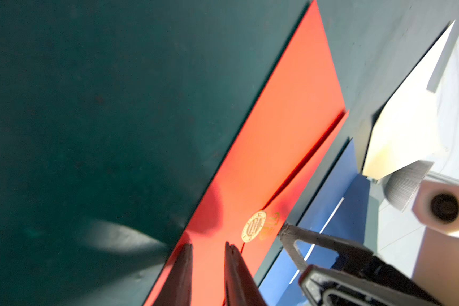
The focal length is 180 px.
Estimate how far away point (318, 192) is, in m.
0.190
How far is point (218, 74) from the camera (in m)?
0.069
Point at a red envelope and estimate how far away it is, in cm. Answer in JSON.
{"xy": [297, 117], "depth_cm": 11.1}
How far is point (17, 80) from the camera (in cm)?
4.0
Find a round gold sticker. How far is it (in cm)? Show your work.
Position in the image: (253, 227)
Endpoints: (243, 241), (263, 211)
Size in pixels = √((263 - 243)² + (241 - 211)²) = 36 px
Actual size ≈ 2.5 cm
Distance from the camera = focal length · actual size / size in pixels = 180 · 2.5 / 36 = 12.5 cm
